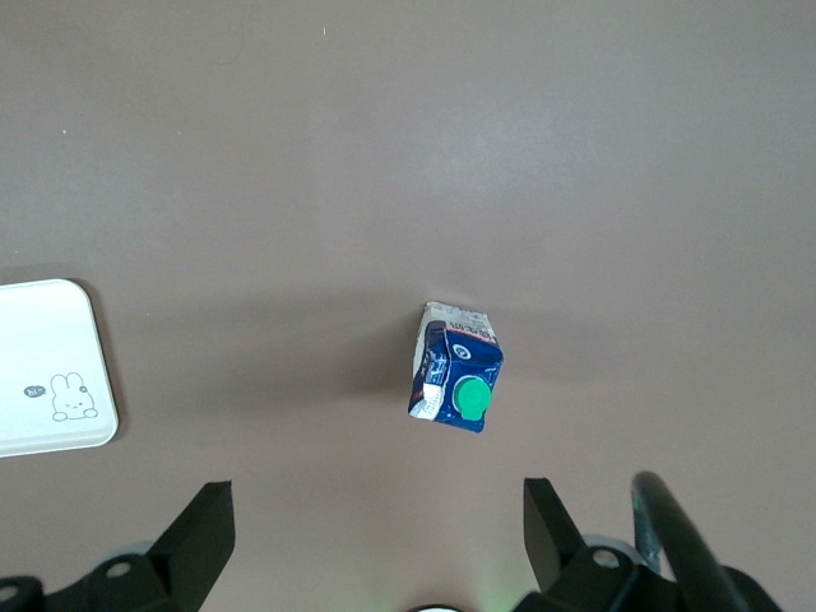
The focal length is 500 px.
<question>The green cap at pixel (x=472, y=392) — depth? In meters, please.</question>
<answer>Roughly 0.416 m.</answer>
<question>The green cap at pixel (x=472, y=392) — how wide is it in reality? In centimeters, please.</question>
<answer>Probably around 3.3 cm.</answer>
